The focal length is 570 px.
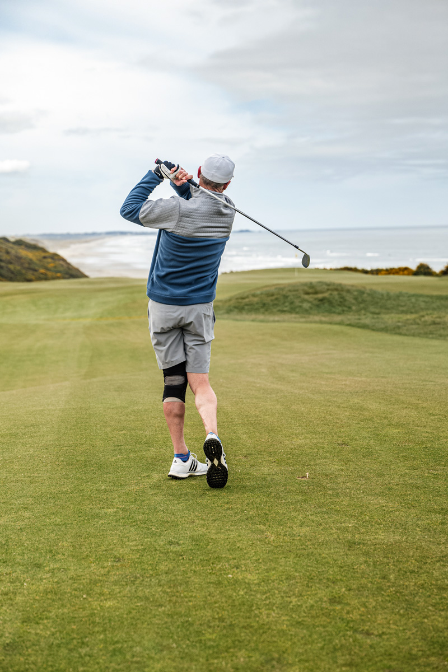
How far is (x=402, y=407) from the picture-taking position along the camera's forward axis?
563cm

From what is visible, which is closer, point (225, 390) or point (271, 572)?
point (271, 572)

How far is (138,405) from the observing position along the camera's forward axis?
626cm

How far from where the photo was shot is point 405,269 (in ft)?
166

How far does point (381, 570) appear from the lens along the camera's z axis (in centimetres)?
248

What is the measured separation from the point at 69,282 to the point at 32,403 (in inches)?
1364

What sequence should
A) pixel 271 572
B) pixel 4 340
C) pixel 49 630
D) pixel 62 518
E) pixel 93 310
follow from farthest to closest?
pixel 93 310, pixel 4 340, pixel 62 518, pixel 271 572, pixel 49 630

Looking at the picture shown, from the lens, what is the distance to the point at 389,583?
2.38 metres

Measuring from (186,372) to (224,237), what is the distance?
999mm

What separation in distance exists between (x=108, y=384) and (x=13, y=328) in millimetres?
8869

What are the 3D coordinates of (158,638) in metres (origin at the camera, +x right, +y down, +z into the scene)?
(-0.23, 1.07, 2.02)

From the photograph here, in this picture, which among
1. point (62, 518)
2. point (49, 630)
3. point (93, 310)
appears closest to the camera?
point (49, 630)

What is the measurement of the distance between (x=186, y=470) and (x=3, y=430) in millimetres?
2120

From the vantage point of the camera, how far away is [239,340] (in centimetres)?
1404

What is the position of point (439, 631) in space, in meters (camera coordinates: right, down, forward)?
(0.77, 1.06, 2.04)

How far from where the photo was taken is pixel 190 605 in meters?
2.21

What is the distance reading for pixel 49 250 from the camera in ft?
247

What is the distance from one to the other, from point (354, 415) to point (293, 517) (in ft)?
8.29

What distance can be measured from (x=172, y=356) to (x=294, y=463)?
3.76 feet

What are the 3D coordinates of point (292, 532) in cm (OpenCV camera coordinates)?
(34, 99, 285)

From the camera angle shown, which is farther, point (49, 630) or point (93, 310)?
point (93, 310)

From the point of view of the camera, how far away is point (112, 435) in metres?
4.88

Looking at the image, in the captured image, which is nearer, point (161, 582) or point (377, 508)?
point (161, 582)
